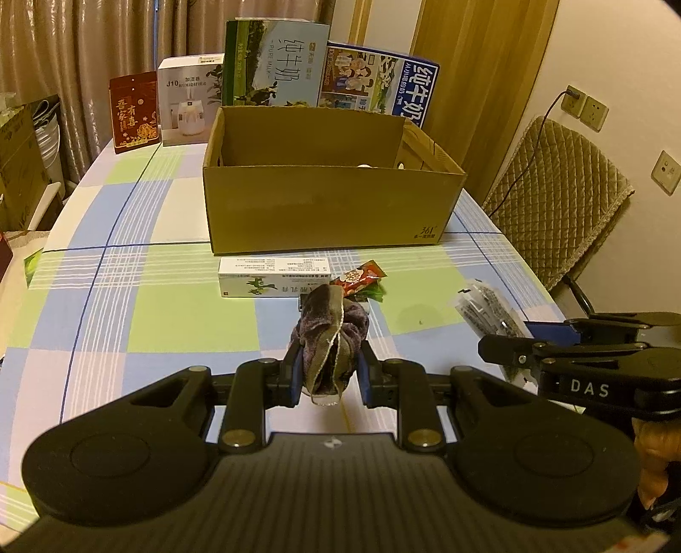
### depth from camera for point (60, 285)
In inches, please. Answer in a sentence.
The depth is 12.3 inches.

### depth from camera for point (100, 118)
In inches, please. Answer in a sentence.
The depth is 45.5 inches.

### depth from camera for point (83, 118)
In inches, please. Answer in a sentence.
The depth is 43.1 inches.

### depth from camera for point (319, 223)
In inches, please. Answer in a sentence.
The depth is 15.7 inches.

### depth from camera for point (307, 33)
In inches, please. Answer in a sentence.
The depth is 19.5 inches.

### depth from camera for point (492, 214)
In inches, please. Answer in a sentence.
The depth is 36.7 inches.

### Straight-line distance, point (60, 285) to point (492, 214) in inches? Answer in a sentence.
They're about 43.4 inches apart.

